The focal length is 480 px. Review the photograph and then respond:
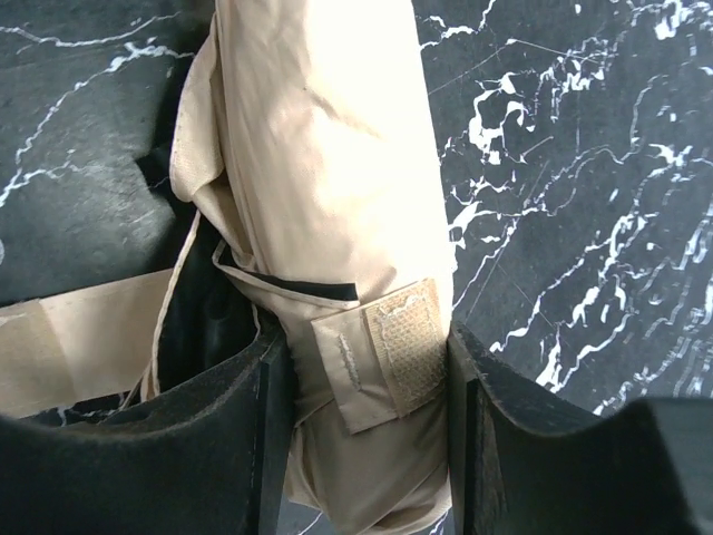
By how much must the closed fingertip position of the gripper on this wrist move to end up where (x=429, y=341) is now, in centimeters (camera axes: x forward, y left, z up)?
(-3.3, -1.3, 0.1)

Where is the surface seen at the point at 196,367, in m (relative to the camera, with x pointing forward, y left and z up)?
(0.129, 0.042, -0.026)

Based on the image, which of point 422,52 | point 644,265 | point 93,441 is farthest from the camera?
point 644,265

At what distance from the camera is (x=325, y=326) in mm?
110

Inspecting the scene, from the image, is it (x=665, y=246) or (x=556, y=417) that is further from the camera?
(x=665, y=246)

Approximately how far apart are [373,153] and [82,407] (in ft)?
0.321

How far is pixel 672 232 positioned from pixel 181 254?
329 millimetres

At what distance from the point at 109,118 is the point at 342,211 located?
68 millimetres

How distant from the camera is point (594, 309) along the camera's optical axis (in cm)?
26.5

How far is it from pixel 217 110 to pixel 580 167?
20.1cm

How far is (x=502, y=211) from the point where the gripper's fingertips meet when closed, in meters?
0.101

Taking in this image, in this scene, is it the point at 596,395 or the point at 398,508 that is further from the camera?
the point at 596,395

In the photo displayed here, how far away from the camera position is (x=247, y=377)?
9.7 cm

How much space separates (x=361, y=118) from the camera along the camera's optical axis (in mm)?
107

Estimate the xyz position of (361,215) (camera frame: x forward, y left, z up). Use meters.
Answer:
(0.109, -0.001, 0.012)

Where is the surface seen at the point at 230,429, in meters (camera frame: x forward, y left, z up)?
(0.081, 0.021, -0.027)

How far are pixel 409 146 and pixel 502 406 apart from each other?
2.46 inches

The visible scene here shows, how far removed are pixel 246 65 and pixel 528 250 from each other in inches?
6.52

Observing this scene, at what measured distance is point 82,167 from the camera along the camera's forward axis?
0.125 meters

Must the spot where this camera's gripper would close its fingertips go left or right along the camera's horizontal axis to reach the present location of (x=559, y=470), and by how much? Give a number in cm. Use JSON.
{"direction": "right", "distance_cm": 1.6}

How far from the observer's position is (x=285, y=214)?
11.0 cm

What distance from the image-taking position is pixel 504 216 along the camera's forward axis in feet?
0.708

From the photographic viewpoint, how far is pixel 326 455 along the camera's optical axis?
0.121 meters

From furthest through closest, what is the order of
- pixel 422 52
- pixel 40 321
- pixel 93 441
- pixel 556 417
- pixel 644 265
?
pixel 644 265 > pixel 422 52 > pixel 40 321 > pixel 556 417 > pixel 93 441

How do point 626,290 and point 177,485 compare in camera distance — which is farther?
point 626,290

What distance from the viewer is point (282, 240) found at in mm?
112

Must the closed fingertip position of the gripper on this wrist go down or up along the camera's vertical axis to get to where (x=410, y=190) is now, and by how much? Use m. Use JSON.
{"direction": "up", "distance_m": 0.037}
